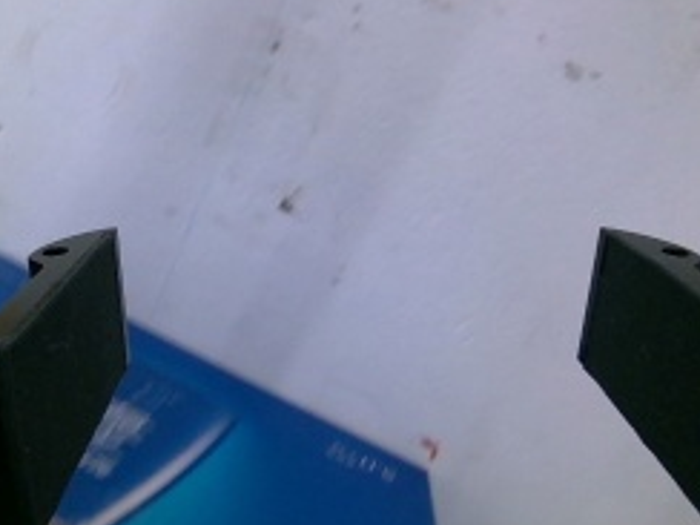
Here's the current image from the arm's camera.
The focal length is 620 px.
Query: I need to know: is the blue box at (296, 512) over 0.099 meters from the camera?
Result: yes
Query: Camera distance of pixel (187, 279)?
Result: 0.304 meters
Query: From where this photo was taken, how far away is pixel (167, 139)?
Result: 0.298 meters
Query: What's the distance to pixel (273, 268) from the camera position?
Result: 0.302 meters
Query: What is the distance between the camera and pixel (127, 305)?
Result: 0.307 meters
